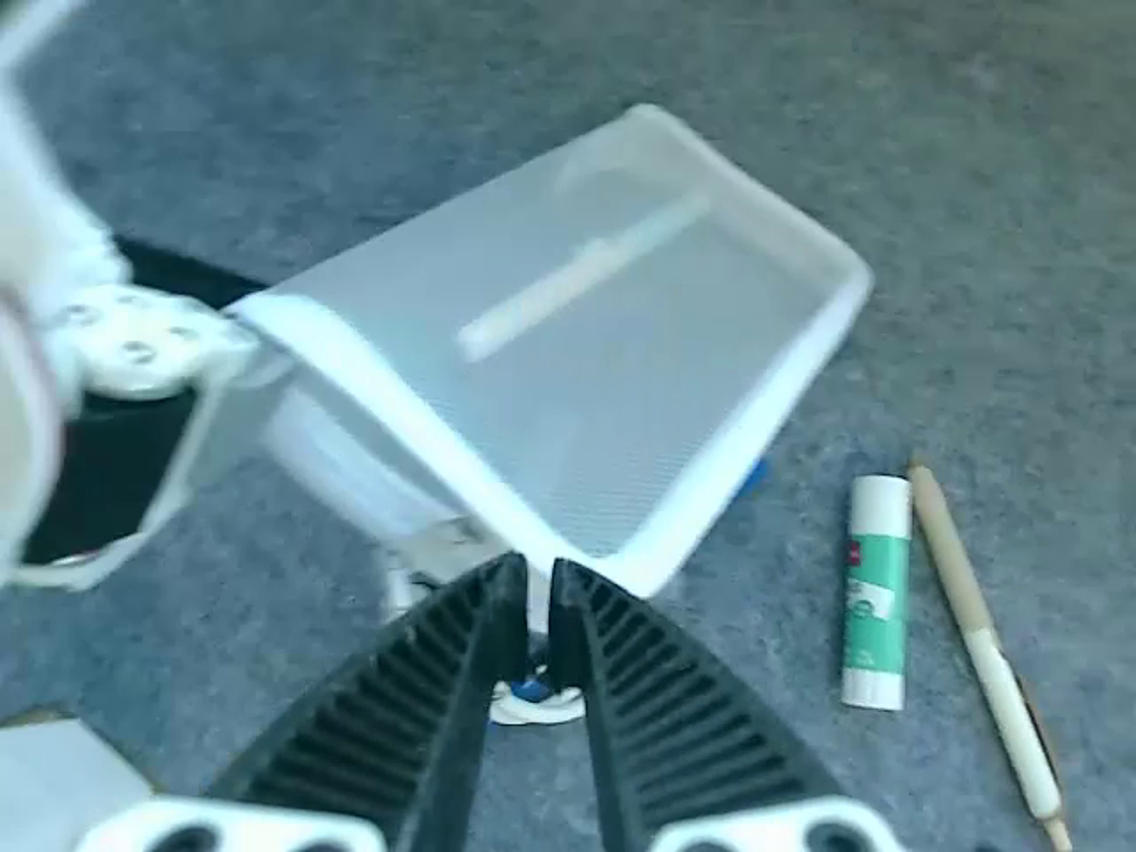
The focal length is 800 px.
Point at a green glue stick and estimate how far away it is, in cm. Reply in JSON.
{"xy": [874, 611], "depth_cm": 27.5}
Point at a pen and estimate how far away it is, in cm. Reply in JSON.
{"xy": [1019, 732], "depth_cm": 27.4}
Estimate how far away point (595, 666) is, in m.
0.10
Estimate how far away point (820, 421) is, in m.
0.31
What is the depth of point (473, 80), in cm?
35.8
